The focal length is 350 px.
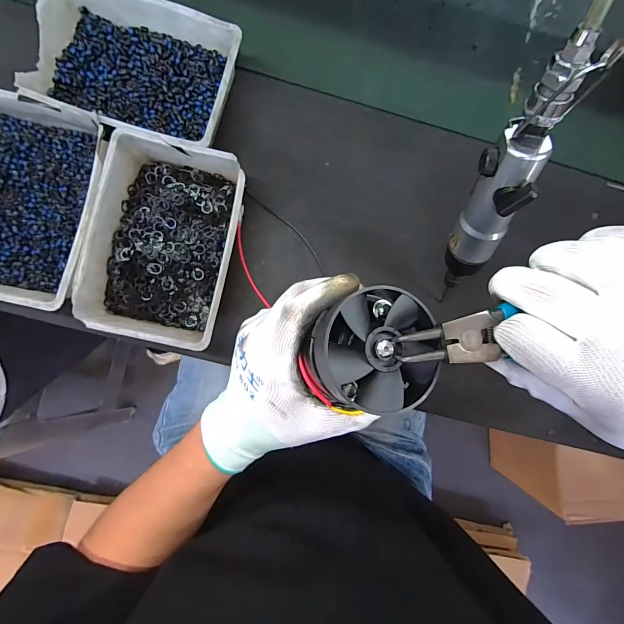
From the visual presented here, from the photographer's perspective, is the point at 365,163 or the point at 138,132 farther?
the point at 365,163

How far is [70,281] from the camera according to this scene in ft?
1.19

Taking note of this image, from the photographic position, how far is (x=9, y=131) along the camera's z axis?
1.294 ft

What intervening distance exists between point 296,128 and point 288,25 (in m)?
0.14

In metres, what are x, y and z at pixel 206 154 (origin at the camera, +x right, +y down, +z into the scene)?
(-0.109, -0.166, 0.365)

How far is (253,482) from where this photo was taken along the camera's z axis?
1.344ft

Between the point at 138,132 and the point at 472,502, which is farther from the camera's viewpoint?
the point at 472,502

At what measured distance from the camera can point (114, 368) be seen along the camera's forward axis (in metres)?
1.01

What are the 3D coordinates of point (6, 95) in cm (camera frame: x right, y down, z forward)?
(-31.5, -22.6, 37.2)

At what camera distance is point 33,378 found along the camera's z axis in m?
0.65

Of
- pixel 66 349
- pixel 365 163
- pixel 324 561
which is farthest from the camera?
pixel 66 349

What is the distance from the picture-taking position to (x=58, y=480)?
3.872ft

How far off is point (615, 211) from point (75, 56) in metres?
0.69

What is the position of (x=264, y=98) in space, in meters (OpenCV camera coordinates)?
(-0.057, -0.261, 0.419)

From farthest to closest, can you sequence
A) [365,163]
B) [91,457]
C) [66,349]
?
[91,457]
[66,349]
[365,163]

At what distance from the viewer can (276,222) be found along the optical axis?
16.52 inches

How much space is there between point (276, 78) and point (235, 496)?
1.585 feet

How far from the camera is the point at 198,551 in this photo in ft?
1.00

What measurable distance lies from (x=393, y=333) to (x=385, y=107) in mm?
352

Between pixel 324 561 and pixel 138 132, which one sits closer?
pixel 324 561

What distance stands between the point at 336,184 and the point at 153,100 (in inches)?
9.10

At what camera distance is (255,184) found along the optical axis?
16.59 inches

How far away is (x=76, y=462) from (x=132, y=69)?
1208 millimetres
